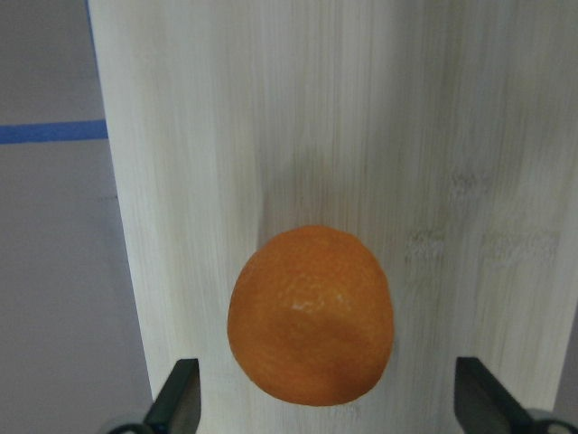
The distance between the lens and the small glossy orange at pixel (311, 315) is 5.1 inches.
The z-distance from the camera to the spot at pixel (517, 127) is 6.2 inches.
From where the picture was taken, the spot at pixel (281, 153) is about 6.5 inches away.
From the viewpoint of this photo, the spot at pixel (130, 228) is 7.2 inches away.
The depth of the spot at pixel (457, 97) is 6.1 inches.
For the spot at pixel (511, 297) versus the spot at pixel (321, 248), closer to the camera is the spot at pixel (321, 248).
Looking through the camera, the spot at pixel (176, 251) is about 7.3 inches away.
